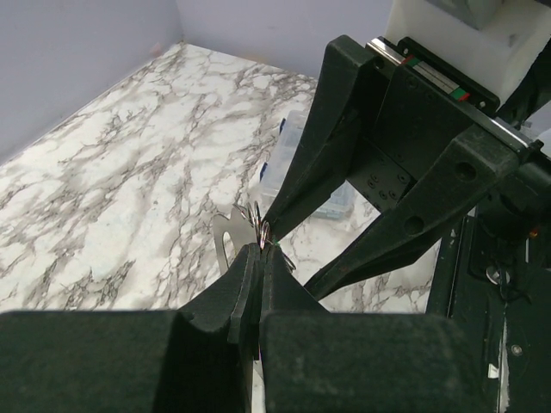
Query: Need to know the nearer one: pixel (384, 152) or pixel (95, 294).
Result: pixel (384, 152)
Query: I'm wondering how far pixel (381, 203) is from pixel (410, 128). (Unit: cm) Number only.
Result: 6.3
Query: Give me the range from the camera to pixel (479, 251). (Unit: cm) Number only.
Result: 48.1
